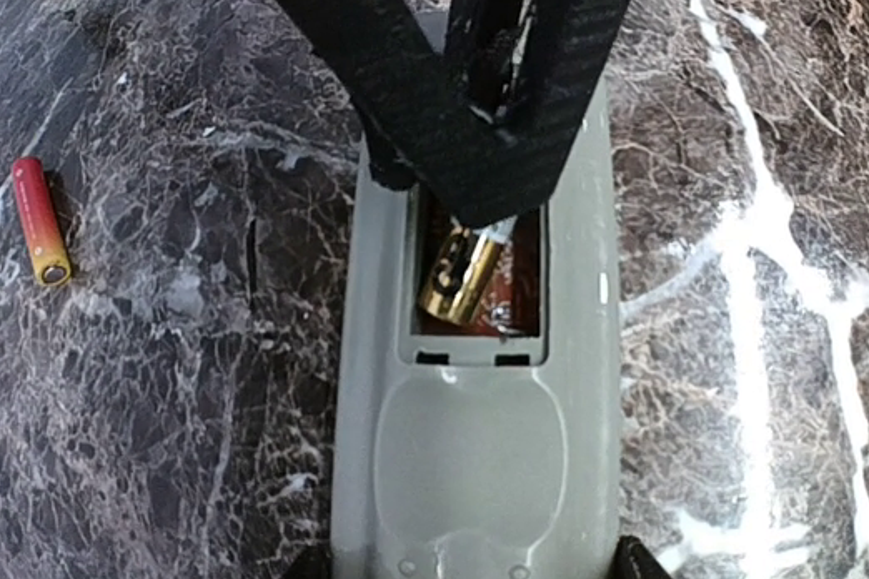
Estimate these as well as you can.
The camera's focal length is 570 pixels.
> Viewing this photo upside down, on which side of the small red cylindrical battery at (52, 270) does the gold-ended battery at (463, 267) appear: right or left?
Left
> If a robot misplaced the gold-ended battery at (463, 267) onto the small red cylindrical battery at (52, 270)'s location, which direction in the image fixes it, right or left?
Right
